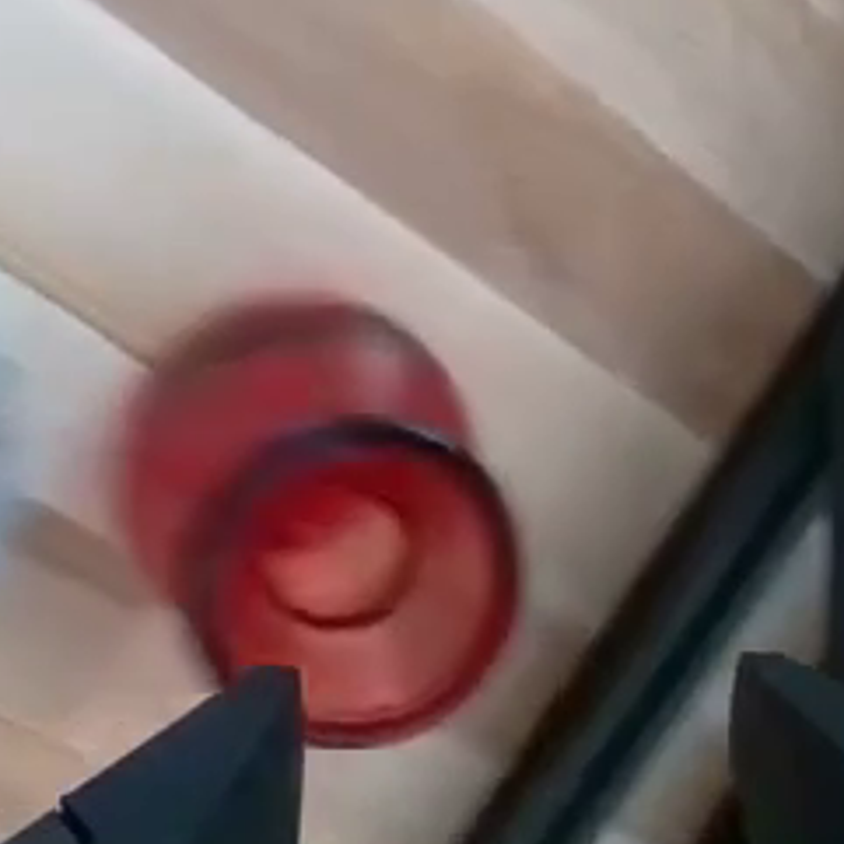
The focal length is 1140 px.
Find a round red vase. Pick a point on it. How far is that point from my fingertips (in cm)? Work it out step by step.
Where the fingertips would meet: at (524, 707), depth ≈ 10.9 cm
Round red vase: at (309, 499), depth ≈ 22.9 cm
Ahead = object depth - fingertip depth = 22.9 - 10.9 = 12.0 cm
Right of the fingertips ≈ -3.1 cm
Down from the fingertips ≈ -2.2 cm
Distance = √(ahead² + right² + down²) = √(12.0² + (-3.1)² + (-2.2)²) = 12.6 cm
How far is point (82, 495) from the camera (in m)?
0.234
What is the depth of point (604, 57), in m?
0.235
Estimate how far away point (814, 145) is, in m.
0.248
